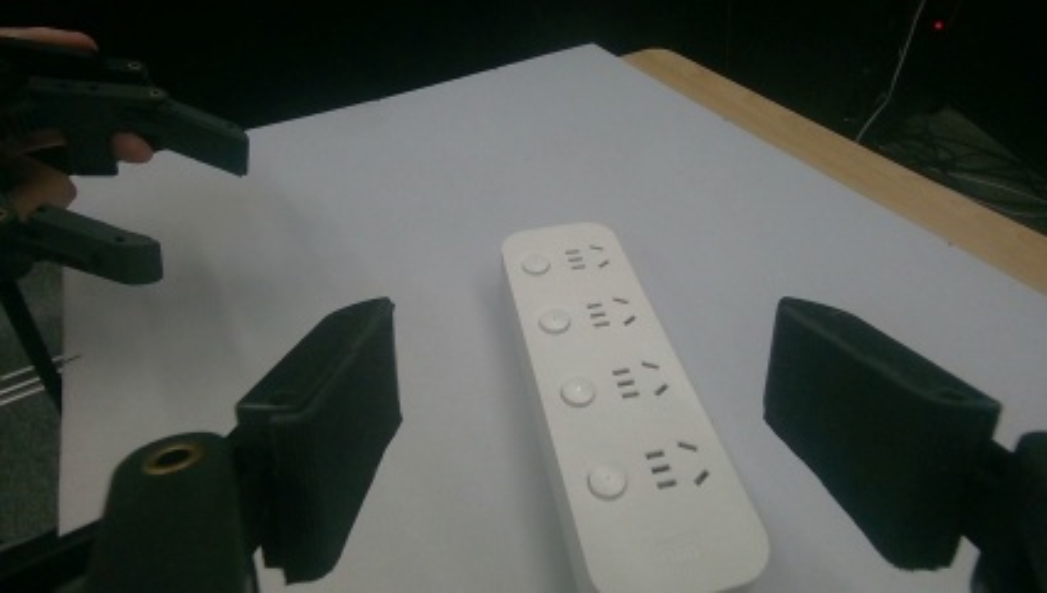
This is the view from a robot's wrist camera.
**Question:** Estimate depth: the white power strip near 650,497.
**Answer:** 19.9 cm

